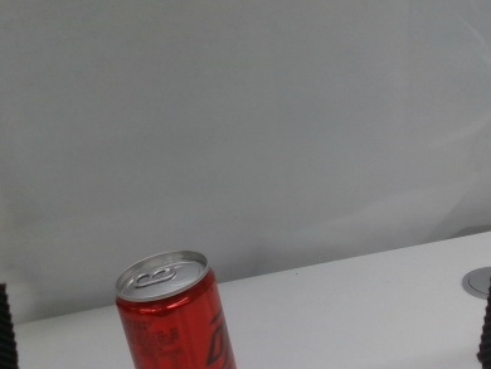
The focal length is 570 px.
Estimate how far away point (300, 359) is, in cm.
46.3
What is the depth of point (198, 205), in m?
0.614
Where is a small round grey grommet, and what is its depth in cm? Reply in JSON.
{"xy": [477, 277], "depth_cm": 52.7}
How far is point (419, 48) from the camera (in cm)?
58.3
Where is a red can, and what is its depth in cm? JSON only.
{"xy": [168, 292], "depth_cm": 29.7}
